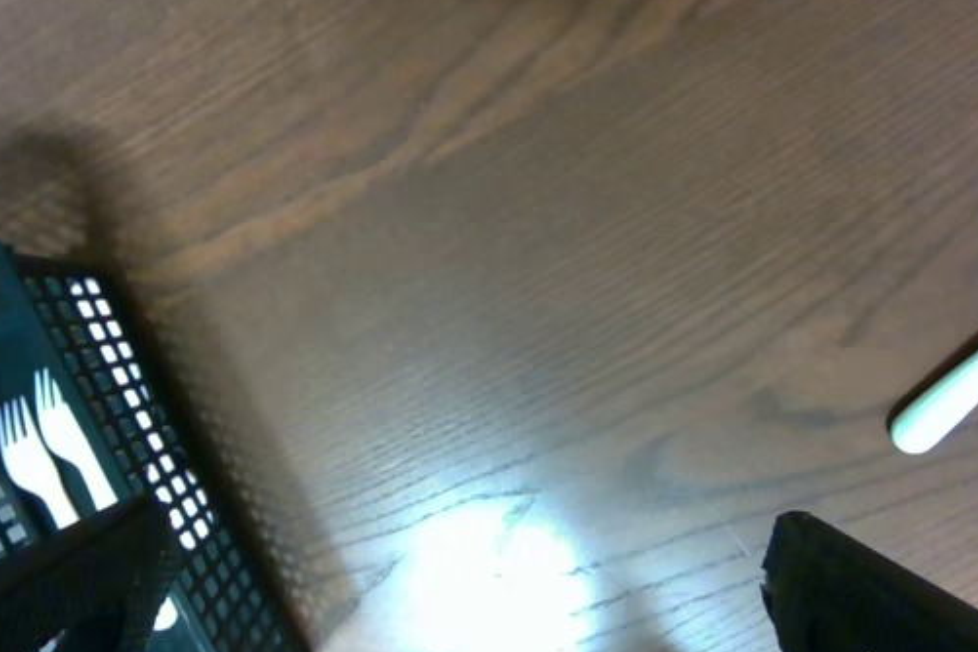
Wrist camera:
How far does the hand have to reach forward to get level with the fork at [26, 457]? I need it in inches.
8.3 in.
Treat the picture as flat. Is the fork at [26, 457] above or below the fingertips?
Above.
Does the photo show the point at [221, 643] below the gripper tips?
Yes.
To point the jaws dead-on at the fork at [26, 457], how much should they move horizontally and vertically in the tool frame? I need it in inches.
Left 9.6 in and down 5.5 in.
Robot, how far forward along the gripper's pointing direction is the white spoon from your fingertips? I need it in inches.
7.8 in.
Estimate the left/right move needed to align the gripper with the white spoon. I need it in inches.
Right 9.5 in.
